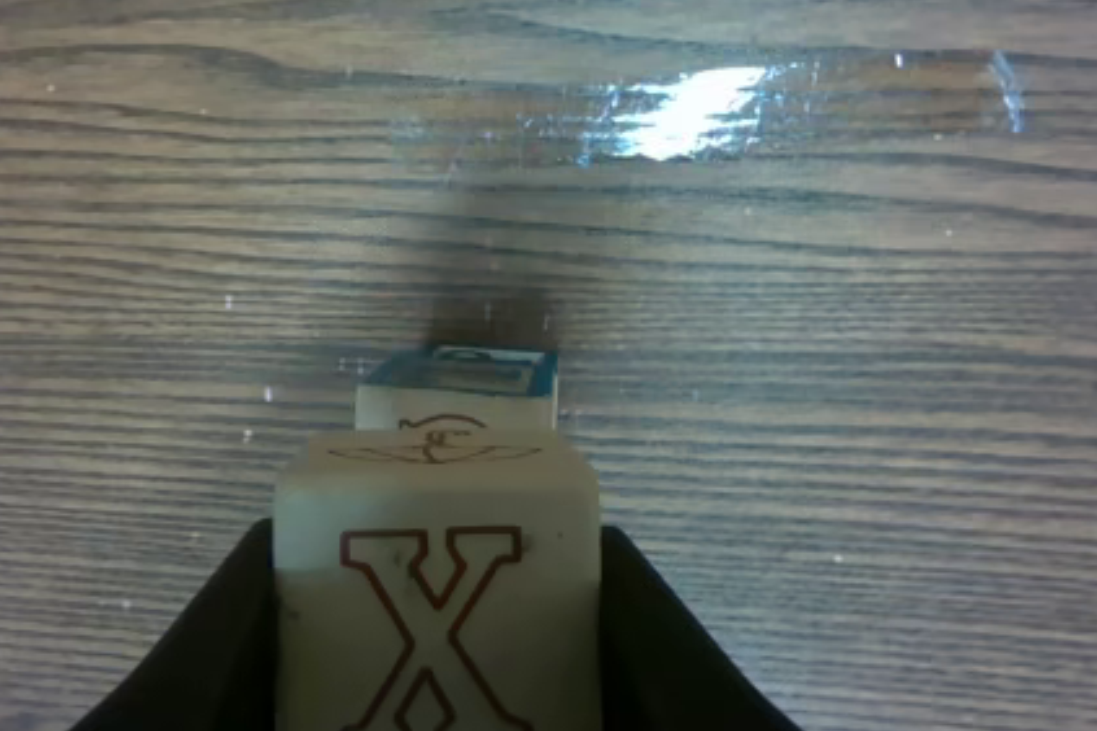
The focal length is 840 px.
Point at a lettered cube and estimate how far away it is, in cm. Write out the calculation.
Location: (436, 524)
Edge pixels: (276, 581), (597, 581)
Apparent span = 597 - 276 = 321 px
Real span: about 3.1 cm
Distance = focal length * real span / apparent span = 840 * 3.1 / 321 = 8.1 cm
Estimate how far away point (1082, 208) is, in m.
0.171
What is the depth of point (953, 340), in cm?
17.5
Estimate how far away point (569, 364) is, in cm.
18.4
